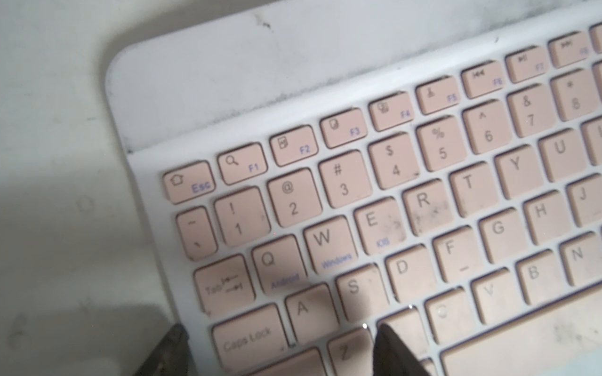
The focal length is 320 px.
the spot at pixel (364, 22) depth estimate:
98mm
camera-to-spot at pixel (160, 74) distance:
85mm
nearer to lens (the spot at pixel (191, 106) / the spot at pixel (503, 307)):
The spot at pixel (191, 106)
sensor-to-spot at pixel (180, 340) distance:
88mm
depth to the spot at pixel (263, 310):
93mm
depth of the spot at pixel (367, 198):
100mm
measured distance the spot at pixel (160, 74) to the spot at pixel (263, 310):
70mm
